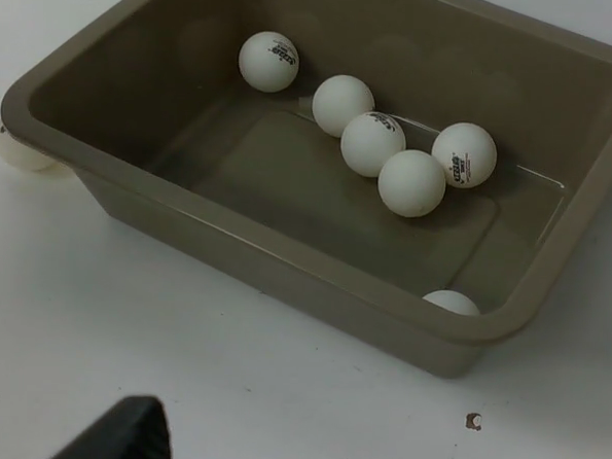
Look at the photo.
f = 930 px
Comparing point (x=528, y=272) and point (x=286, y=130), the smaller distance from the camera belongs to point (x=528, y=272).
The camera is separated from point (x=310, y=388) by 49.4 centimeters.
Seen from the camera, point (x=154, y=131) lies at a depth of 60.9 centimeters.
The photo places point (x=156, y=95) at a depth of 60.0 centimeters.
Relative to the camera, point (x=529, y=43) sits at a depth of 53.1 centimeters.
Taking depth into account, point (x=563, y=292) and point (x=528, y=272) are 11.7 centimeters apart.
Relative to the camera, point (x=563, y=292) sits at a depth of 52.5 centimeters.
